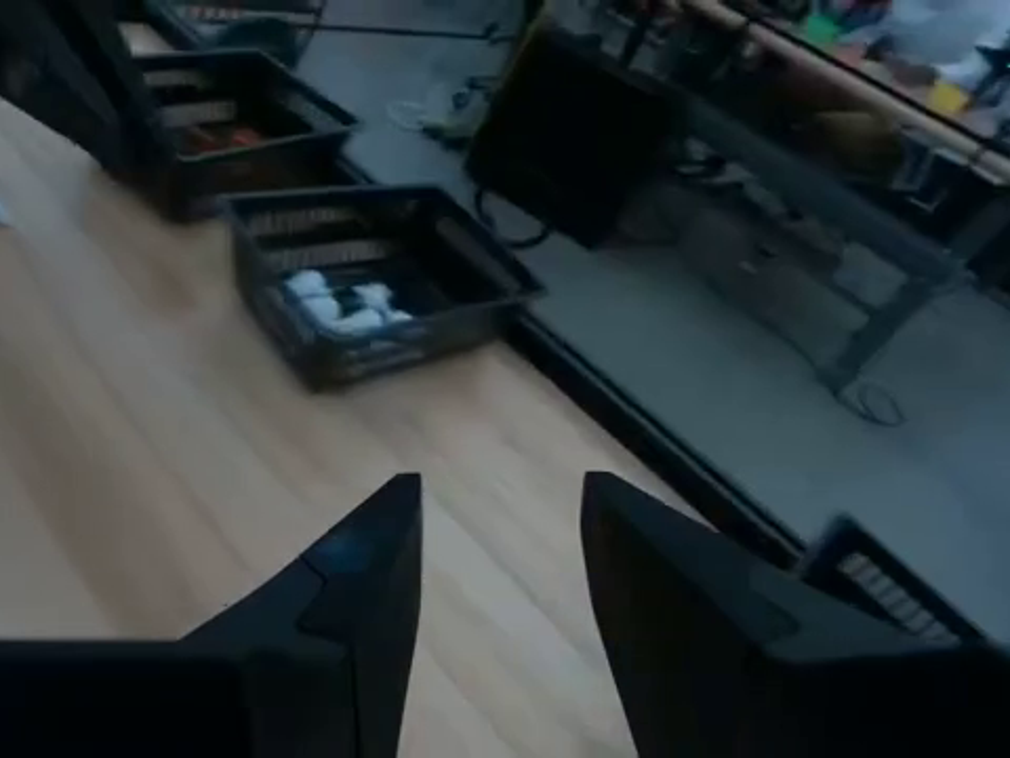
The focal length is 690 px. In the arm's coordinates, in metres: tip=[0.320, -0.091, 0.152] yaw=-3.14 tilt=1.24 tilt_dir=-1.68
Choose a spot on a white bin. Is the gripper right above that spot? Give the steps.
White bin: at (369, 285)
Going straight down, the gripper lands: below the picture
Error right in the picture ≈ -0.006 m
Error up in the picture ≈ 0.285 m
Picture right, in the arm's axes = (cos(yaw), sin(yaw)) = (cos(-3.14), sin(-3.14)) = (-1.000, -0.002)
Picture up, in the arm's axes = (-sin(yaw), cos(yaw)) = (0.002, -1.000)
Move = error right * picture right + error up * picture up = -0.006 * (-1.000, -0.002) + 0.285 * (0.002, -1.000) = (0.007, -0.285) m
Target = tip + move = (0.320, -0.091) + (0.007, -0.285) = (0.327, -0.376) m
Distance to move = sqrt(0.007^2 + (-0.285)^2) = 0.285 m
Lined up (within 0.02 m)? 0.285 >= 0.02, so no
